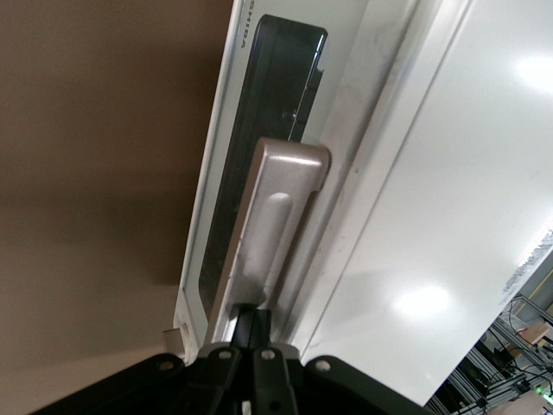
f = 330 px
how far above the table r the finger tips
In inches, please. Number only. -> 7.5
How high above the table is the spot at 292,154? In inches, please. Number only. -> 7.3
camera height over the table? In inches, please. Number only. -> 11.1
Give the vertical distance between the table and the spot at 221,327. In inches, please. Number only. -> 7.3
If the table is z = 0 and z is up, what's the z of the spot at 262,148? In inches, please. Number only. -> 7.2
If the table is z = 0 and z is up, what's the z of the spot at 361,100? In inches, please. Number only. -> 7.5
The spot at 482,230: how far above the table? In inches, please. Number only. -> 8.1
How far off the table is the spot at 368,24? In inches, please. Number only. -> 7.1
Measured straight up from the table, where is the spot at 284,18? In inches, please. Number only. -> 4.0
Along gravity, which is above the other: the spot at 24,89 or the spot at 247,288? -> spot at 247,288
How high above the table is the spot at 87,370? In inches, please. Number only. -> 0.0
